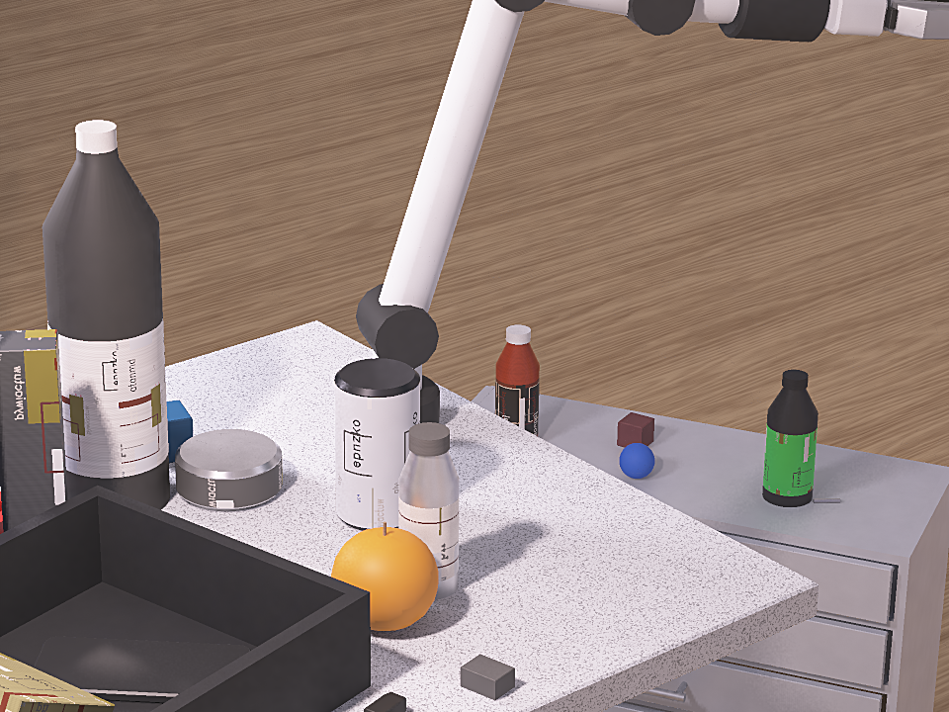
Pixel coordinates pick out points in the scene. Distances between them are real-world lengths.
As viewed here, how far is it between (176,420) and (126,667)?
345 millimetres

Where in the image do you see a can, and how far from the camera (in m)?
(228, 470), 2.065 m

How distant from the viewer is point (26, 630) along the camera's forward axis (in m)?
1.899

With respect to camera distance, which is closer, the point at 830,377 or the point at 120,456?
the point at 120,456

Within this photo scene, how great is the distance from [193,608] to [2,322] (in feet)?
9.362

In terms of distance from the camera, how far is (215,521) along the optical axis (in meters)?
2.061

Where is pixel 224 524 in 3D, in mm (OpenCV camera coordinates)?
(-195, 131, 2057)

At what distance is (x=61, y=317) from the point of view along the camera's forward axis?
1.996 m

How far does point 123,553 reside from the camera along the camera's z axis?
6.364 ft

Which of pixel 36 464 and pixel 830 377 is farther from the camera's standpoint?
pixel 830 377

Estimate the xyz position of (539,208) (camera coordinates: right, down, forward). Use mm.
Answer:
(128, -293, 5231)

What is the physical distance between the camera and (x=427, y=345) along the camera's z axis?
2.170 m

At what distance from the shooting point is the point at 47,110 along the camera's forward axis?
5.740m

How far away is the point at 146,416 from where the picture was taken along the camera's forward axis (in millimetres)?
2034

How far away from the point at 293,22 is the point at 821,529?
11.619 ft

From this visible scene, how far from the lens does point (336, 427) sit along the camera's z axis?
2032mm

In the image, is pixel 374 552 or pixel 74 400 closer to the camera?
pixel 374 552

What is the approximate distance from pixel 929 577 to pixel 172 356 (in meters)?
1.783
